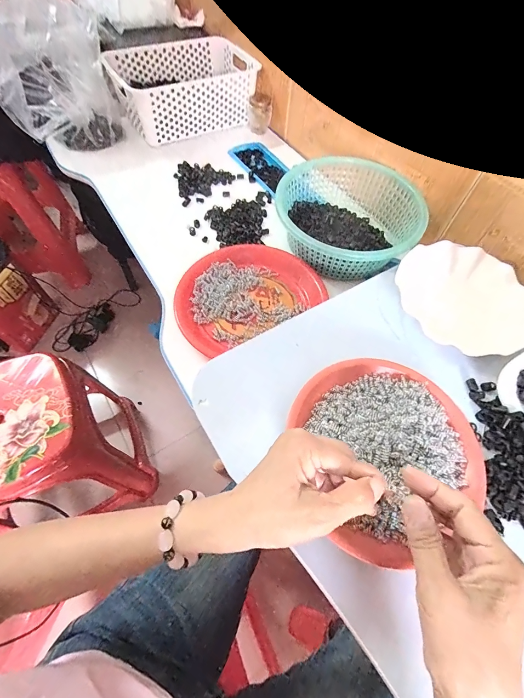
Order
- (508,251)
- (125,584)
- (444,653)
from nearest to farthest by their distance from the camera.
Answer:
(444,653)
(125,584)
(508,251)

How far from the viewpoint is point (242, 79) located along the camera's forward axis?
0.679 meters

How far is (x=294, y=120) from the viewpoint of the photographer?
0.691 m

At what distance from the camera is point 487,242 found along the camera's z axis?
0.481 meters

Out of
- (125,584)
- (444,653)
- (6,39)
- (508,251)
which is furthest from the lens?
(6,39)

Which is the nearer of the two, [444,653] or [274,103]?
[444,653]

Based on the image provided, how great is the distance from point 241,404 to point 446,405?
226 millimetres

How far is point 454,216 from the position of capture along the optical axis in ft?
1.655

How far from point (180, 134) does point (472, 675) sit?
34.67 inches

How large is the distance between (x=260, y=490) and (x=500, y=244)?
0.494 metres

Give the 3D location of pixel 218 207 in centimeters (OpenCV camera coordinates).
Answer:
(-8.2, -26.7, 60.9)

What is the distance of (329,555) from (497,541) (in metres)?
0.143

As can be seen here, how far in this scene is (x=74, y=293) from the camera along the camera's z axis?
115.2cm

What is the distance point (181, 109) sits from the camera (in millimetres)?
657

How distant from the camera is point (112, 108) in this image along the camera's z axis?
0.653 m

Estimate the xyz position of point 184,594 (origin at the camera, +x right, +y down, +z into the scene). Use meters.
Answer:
(-0.095, 0.301, 0.395)

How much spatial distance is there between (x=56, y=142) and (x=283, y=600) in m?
1.161

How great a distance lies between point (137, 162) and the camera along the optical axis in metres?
0.690

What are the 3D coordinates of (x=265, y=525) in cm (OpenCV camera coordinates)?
(0.2, 12.2, 22.3)

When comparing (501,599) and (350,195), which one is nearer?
(501,599)

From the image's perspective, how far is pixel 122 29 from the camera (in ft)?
2.411

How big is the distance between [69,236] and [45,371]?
861 millimetres

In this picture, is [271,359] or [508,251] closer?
[271,359]
